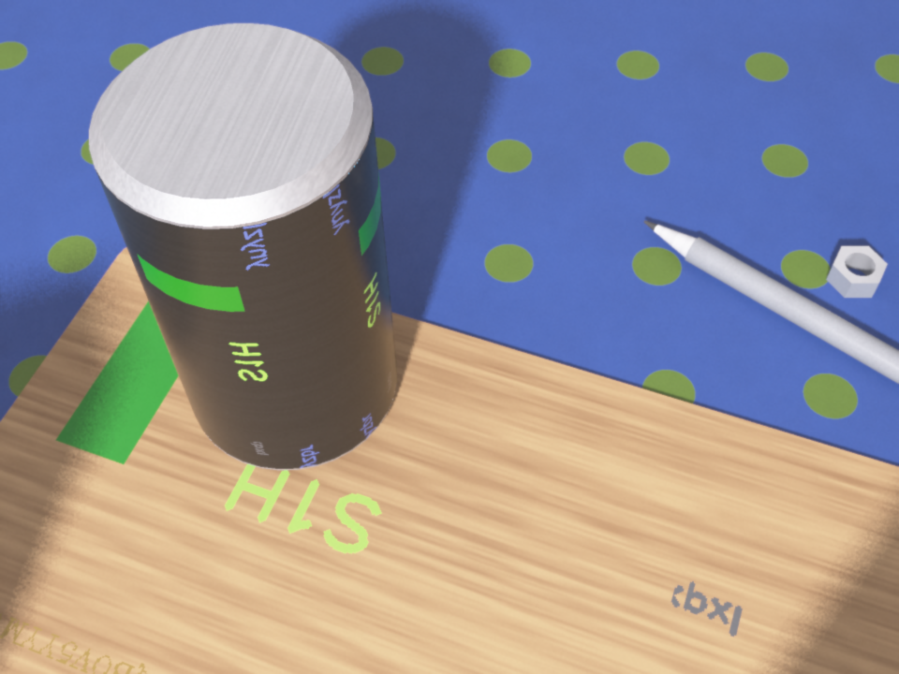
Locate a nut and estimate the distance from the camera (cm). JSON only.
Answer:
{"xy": [859, 262], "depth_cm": 37.5}

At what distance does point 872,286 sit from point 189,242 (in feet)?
0.776

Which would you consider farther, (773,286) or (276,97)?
(773,286)

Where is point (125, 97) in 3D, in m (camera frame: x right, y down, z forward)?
(-0.076, -0.056, 0.252)

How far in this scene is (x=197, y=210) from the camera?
234 mm

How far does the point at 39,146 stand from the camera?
1.366 feet

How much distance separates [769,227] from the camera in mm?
389

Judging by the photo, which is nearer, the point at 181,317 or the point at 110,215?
the point at 181,317

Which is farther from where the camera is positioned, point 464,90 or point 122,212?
point 464,90

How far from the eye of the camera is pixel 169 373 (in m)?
0.354

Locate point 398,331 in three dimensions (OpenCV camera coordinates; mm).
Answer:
(-17, -2, 362)

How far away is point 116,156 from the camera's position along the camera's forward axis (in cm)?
24.1

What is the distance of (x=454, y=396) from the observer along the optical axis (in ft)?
1.140

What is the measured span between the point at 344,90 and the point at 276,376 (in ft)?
0.257

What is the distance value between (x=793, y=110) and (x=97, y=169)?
283 millimetres

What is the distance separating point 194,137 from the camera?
0.244 m

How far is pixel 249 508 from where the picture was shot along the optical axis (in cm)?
32.6

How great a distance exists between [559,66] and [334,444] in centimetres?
19.9
